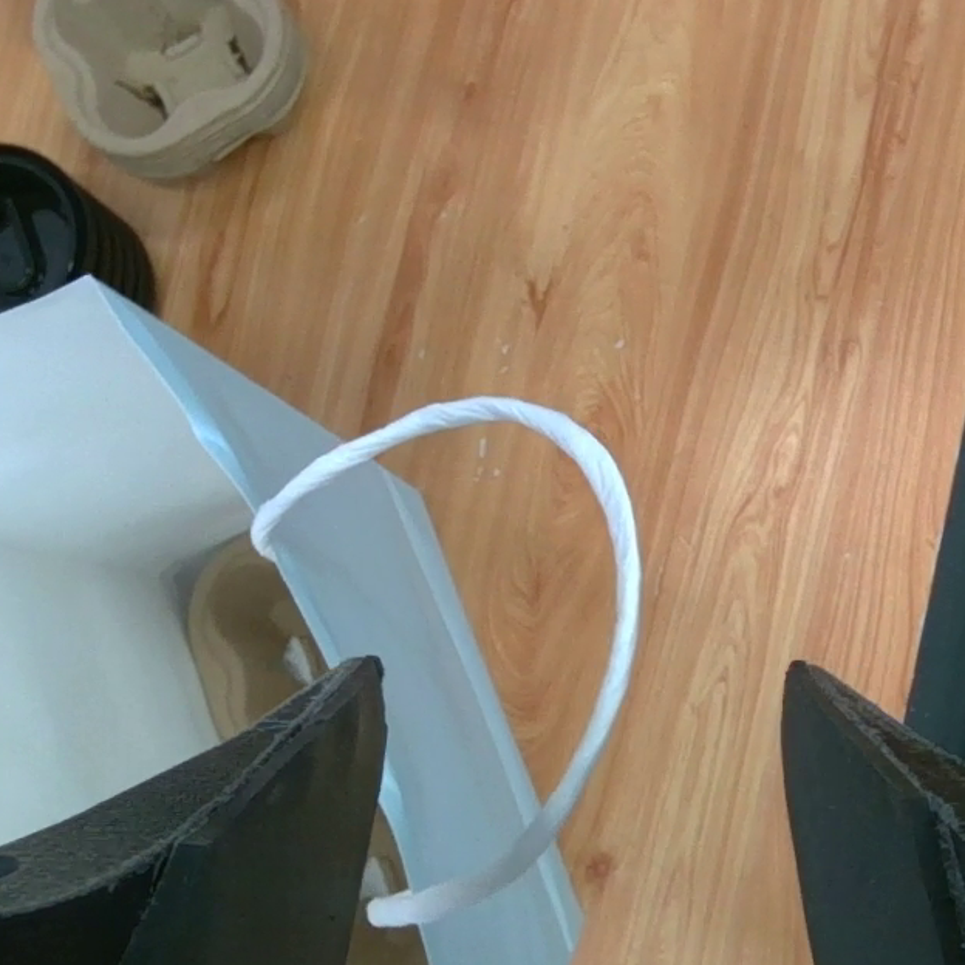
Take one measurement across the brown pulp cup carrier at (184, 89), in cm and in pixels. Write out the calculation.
Real span ≈ 10.4 cm
Endpoints: (57, 89), (299, 89)
Span in pixels = 299 − 57 = 242 px
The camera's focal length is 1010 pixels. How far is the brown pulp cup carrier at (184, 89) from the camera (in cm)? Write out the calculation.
Depth = focal length × real span / span in pixels = 1010 × 10.4 / 242 = 43.4 cm
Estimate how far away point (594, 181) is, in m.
0.478
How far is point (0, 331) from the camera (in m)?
0.217
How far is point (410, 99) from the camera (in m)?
0.490
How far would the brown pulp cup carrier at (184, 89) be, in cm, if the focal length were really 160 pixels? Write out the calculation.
Depth = focal length × real span / span in pixels = 160 × 10.4 / 242 = 6.9 cm
